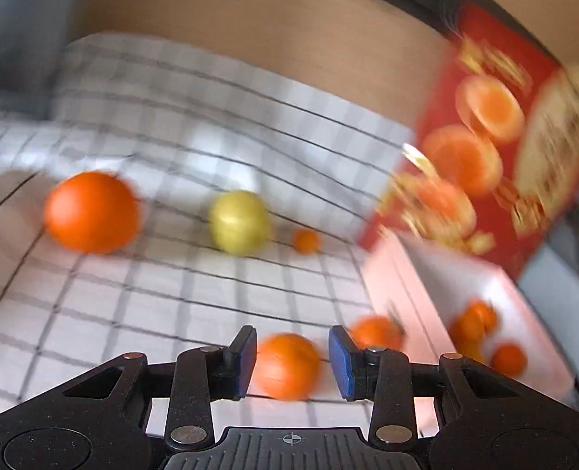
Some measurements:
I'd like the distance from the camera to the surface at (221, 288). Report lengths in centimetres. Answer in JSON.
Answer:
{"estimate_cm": 29.2}
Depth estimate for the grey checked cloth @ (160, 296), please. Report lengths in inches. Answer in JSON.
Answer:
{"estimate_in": 10.1}
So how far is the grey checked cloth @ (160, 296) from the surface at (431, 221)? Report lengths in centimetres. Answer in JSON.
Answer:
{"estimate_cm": 31.3}
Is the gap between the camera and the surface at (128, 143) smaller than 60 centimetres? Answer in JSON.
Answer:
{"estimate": true}
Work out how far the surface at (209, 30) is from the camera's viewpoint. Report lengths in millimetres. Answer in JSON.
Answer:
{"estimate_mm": 345}
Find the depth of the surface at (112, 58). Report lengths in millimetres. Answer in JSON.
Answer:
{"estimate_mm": 331}
